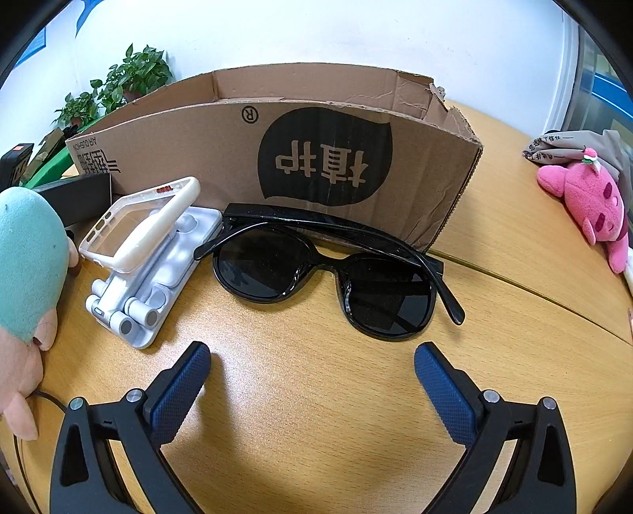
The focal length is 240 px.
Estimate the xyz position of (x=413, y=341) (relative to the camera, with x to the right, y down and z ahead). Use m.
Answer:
(0.058, 0.040, 0.129)

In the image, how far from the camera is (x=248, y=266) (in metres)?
0.144

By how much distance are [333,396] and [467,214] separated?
0.200 meters

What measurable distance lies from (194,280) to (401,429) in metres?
0.156

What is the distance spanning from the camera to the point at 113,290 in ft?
0.379

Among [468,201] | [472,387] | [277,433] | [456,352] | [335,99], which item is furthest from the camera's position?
[335,99]

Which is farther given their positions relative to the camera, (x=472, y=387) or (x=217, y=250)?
(x=217, y=250)

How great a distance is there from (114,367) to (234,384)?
9.1 centimetres

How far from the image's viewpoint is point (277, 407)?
109mm

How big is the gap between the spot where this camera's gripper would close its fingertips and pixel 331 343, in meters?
0.009

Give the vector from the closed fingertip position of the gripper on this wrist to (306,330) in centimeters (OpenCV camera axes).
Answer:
(-0.5, -0.4, 0.5)

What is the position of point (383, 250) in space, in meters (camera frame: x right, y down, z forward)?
(0.040, -0.013, 0.135)

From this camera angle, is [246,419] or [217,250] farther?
[217,250]

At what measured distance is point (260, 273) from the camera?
0.142m

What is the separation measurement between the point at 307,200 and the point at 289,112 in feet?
0.182

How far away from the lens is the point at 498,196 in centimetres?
22.7

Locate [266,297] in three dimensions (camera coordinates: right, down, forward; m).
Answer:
(-0.026, 0.014, 0.135)

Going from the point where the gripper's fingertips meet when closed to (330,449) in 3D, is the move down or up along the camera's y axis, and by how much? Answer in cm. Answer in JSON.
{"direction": "down", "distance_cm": 4.9}

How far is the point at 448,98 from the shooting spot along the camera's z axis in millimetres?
573

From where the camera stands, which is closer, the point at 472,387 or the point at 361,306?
the point at 472,387

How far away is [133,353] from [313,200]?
15.2 centimetres

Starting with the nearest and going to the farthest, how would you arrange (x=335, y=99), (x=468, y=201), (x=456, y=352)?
(x=456, y=352)
(x=468, y=201)
(x=335, y=99)

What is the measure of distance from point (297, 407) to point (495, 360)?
126mm

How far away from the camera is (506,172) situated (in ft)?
0.921

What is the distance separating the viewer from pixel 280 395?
0.369 feet

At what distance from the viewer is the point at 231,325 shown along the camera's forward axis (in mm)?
135

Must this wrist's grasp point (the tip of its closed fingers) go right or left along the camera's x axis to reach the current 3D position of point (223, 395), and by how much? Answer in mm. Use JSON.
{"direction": "left", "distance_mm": 49}
